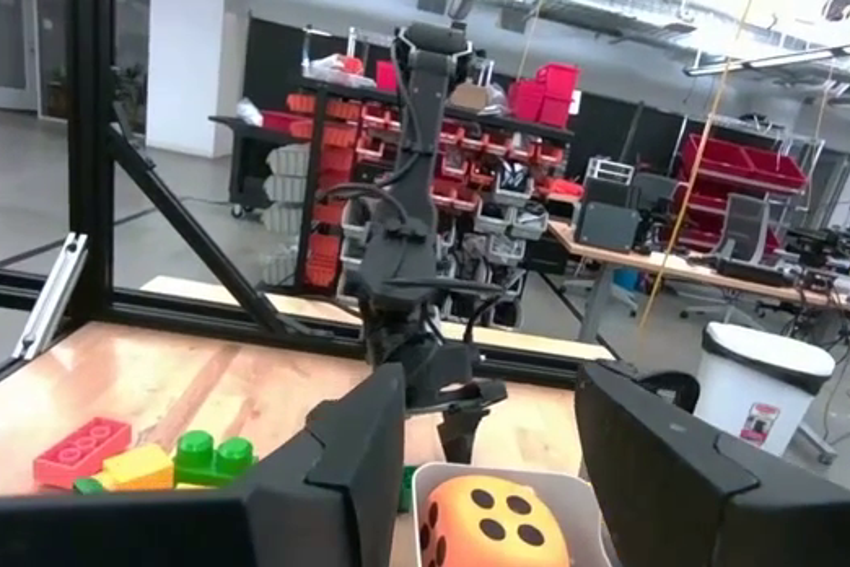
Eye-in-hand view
### The orange die within 50 centimeters of the fingers' ends?
yes

### How far in the gripper's pointing direction does the green brick at (207, 466) lie beyond the fingertips (centimetres)? Tell me briefly.
25 centimeters or so.

### Where does the green brick at (207, 466) sit laterally compared with the fingertips (centimetres)? Tell me briefly.
20 centimeters left, roughly.

### Determine, in the wrist camera frame, whether the TCP must shift up or down to point straight at the green brick at (207, 466). Tell me briefly.
Looks like down.

